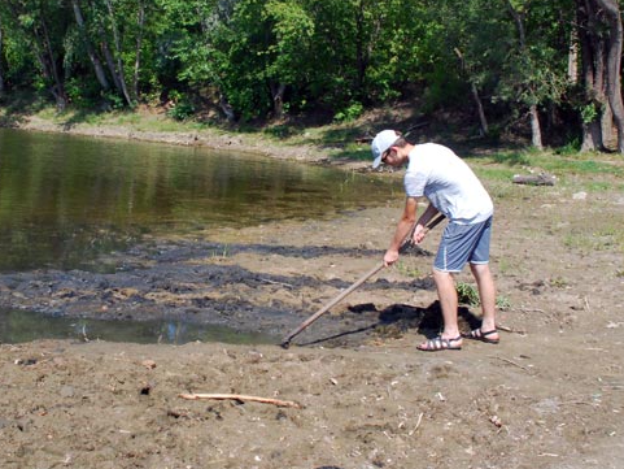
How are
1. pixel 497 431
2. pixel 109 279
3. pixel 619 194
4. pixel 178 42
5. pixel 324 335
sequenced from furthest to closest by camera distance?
pixel 178 42, pixel 619 194, pixel 109 279, pixel 324 335, pixel 497 431

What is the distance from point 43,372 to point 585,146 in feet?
70.4

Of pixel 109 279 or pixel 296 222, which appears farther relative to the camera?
pixel 296 222

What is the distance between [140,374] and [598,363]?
3866 mm

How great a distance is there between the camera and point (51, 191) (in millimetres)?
17678

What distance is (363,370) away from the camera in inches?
269

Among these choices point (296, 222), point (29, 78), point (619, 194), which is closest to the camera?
point (296, 222)

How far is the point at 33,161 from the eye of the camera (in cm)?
2376

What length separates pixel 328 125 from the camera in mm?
34086

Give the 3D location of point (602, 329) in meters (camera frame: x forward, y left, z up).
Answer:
(8.45, -2.86, -0.93)

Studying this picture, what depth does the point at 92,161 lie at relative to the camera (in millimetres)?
24513

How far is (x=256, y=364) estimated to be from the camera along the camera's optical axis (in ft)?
23.0

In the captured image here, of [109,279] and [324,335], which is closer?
[324,335]

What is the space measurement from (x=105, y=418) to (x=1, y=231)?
8.09 metres

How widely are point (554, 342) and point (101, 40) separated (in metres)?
36.6

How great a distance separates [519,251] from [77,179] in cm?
1181

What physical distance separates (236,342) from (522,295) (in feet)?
11.2

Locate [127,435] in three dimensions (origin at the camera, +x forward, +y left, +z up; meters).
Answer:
(5.47, 1.22, -1.32)

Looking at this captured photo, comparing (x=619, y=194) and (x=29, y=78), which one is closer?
(x=619, y=194)

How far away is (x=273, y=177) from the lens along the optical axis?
2240 centimetres

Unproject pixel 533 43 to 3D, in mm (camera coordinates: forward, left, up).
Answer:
(25337, -6667, 5755)

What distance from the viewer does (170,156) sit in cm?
2760

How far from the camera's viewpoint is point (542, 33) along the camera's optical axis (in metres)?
26.3
